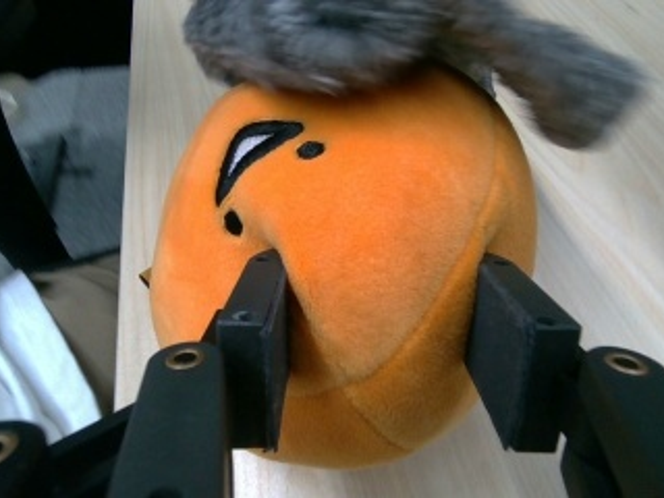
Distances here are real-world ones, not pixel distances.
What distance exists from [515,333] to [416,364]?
0.071ft

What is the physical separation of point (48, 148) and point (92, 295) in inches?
50.17

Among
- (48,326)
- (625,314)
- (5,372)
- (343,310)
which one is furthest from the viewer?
(48,326)

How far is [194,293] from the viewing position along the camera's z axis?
10.9cm

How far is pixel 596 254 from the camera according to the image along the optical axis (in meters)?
0.20

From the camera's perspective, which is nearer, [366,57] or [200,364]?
[200,364]

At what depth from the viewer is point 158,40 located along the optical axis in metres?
0.34

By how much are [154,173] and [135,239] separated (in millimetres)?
47

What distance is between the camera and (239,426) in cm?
7.3

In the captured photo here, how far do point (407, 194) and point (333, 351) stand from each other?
34 mm

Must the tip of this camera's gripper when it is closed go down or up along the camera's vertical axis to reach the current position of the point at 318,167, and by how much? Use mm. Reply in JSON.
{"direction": "up", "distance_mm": 24}

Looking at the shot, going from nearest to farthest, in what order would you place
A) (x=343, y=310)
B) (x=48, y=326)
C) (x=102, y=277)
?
(x=343, y=310)
(x=48, y=326)
(x=102, y=277)

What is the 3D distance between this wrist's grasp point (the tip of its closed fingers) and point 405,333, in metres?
0.03

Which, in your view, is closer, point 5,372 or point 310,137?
point 310,137

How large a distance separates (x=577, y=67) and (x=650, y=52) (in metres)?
0.23

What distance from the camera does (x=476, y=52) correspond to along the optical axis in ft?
0.32

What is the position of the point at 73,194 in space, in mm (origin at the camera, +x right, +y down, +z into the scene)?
(-714, -152, 1240)

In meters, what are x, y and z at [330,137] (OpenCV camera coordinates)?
(0.000, -0.024, 0.099)

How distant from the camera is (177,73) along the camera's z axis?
1.033 ft

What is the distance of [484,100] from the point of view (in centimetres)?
10.9

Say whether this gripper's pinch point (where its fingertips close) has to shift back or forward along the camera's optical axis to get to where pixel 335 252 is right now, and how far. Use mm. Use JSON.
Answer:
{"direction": "back", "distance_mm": 26}

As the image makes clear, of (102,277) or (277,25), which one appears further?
(102,277)

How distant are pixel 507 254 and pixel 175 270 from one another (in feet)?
0.27

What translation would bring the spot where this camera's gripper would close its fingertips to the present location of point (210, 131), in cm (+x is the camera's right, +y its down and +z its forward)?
(-4.3, -4.0, 1.6)

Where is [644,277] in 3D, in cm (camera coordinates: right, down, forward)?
(13.3, 1.2, 19.1)

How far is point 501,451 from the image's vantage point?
159mm

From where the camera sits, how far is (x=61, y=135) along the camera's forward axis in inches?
53.48
